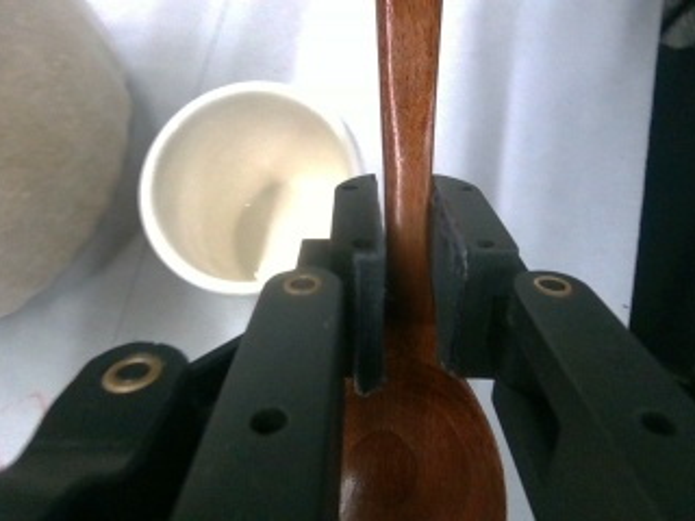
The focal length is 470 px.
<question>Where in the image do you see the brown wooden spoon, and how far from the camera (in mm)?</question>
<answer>column 409, row 98, 97 mm</answer>
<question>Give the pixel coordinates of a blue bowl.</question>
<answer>not in the image</answer>
